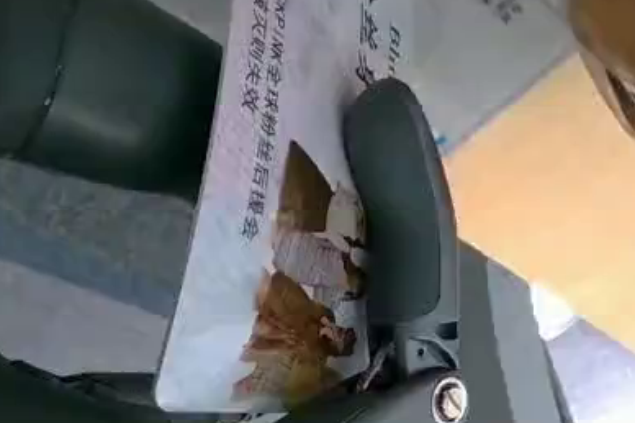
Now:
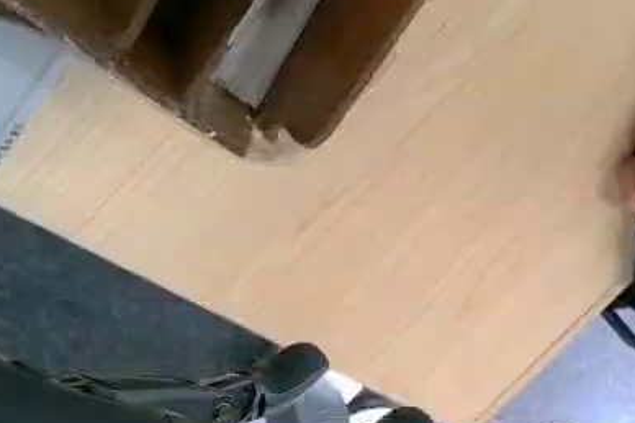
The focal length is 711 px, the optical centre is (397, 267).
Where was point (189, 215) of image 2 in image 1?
[578, 214]
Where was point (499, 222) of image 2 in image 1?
out of view
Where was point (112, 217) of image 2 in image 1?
[498, 211]
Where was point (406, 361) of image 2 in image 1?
out of view
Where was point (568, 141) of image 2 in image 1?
out of view
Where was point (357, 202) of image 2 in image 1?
out of view
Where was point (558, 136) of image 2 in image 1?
out of view
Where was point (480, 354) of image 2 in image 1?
out of view
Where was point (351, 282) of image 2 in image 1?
out of view
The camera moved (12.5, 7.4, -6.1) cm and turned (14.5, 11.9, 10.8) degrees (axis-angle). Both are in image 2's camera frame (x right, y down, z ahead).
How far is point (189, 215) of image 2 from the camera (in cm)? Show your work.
In image 1: (578, 214)
Lens distortion: small
Without the rotation = (578, 214) rotated by (-14.5, -11.9, -10.8) degrees = (432, 375)
Disparity in x = 432 − 189 = 243 px
Pixels from centre = 432 − 397 = 35 px
Depth = (focal length × move right − pixels from centre × move ahead) ÷ disparity = (711 × 12.5 − 35 × (-6.1)) ÷ 243 = (8887.5 − (-213.5)) ÷ 243 = 9101 ÷ 243 = 37.5 cm
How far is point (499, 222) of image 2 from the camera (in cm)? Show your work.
In image 1: out of view, so can't triangulate
Depth ≈ 49.3 cm
